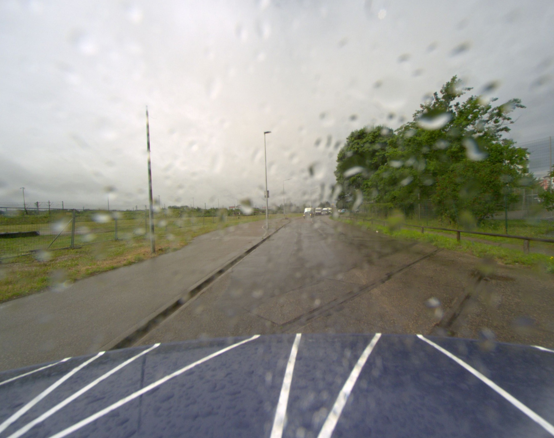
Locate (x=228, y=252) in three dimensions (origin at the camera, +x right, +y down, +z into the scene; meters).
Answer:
(-1.94, 1.37, 10.05)

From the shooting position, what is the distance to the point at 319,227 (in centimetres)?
2101

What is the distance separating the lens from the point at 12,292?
5641 mm

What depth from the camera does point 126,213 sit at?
55.4ft

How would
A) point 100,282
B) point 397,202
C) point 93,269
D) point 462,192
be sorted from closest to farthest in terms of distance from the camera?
point 100,282
point 93,269
point 462,192
point 397,202

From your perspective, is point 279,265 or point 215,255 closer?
point 279,265

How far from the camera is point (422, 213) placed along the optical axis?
25.8 meters

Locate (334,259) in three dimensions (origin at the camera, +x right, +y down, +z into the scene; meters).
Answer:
(2.00, 1.37, 7.89)

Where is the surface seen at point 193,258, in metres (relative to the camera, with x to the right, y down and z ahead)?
(-3.00, 1.44, 9.11)

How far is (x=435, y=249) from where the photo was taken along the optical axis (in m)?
8.29

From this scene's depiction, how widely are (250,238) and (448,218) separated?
11875mm

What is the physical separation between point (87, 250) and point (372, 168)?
31.6m

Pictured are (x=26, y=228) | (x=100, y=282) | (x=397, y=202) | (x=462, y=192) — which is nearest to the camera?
(x=100, y=282)

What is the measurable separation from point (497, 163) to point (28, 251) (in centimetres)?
2686

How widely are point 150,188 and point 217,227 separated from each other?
15575 mm

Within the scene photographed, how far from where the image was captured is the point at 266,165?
830 inches

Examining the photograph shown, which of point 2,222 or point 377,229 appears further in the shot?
point 377,229

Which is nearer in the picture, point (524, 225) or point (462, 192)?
point (462, 192)

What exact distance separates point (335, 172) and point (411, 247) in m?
34.9

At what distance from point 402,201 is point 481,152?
11.9 meters

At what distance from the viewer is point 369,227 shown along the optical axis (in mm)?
16906

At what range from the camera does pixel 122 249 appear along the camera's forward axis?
12.1 meters

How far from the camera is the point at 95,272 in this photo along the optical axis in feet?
24.4
